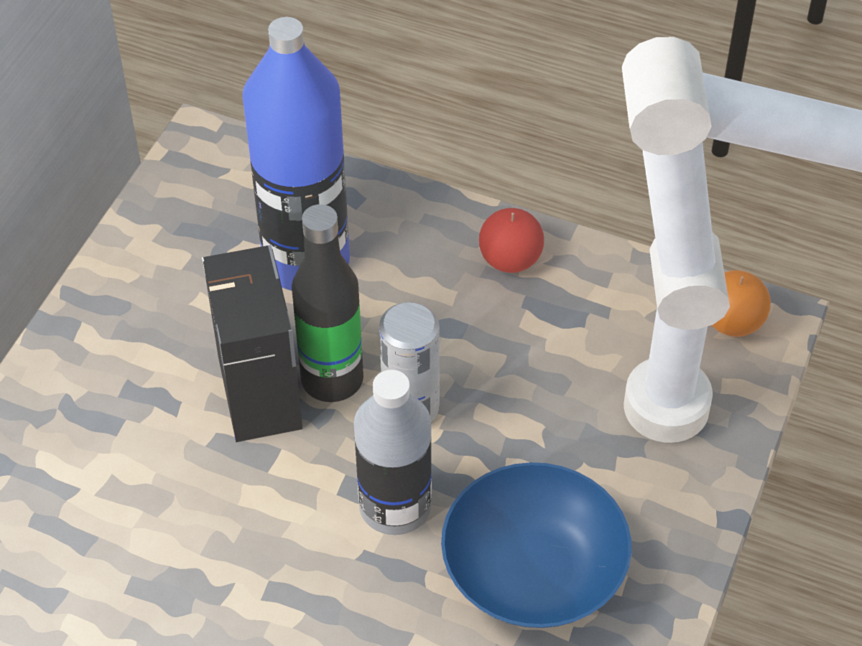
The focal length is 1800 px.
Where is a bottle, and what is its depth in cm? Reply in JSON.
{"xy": [394, 456], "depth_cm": 151.1}
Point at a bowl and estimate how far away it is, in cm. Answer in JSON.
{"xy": [536, 545], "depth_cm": 160.0}
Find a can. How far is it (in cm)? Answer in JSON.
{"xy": [413, 349], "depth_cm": 157.7}
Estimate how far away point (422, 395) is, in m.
1.635
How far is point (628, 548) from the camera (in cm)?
155.2
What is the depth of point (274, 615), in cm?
156.2
